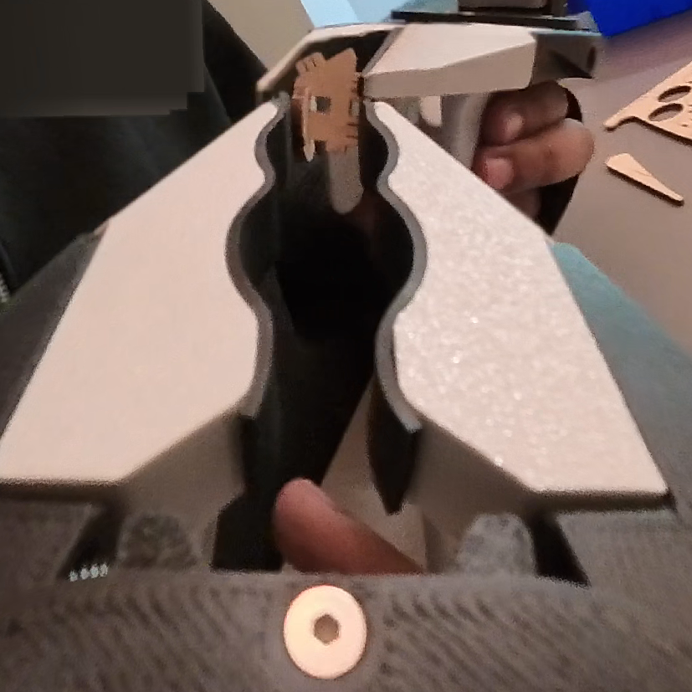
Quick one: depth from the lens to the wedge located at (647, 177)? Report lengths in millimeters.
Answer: About 304 millimeters.
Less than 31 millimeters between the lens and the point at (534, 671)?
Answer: no
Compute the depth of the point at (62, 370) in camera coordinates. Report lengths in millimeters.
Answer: It's 77 millimeters away.
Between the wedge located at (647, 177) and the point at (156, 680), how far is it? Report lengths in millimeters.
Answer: About 309 millimeters apart.
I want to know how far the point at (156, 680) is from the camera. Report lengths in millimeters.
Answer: Somewhere near 55 millimeters.
